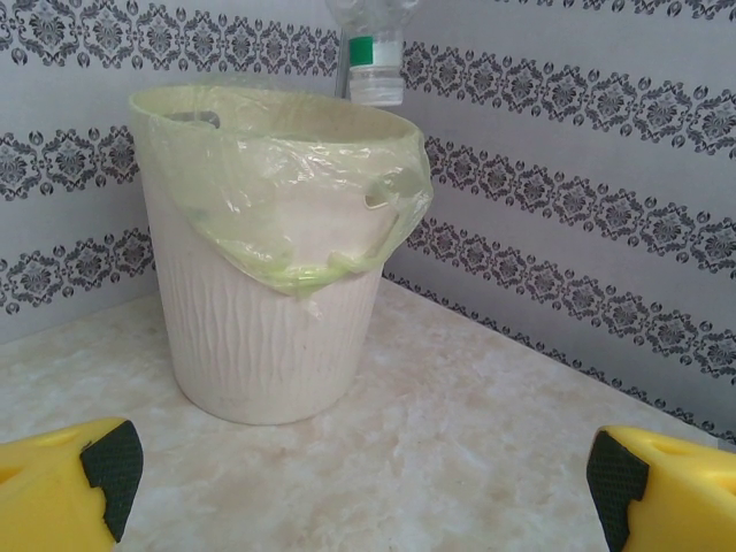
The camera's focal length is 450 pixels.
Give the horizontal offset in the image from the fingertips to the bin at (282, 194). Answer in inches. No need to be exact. left 2 inches
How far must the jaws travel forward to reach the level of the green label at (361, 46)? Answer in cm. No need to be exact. about 31 centimetres
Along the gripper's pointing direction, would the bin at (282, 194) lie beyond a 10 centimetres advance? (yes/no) yes
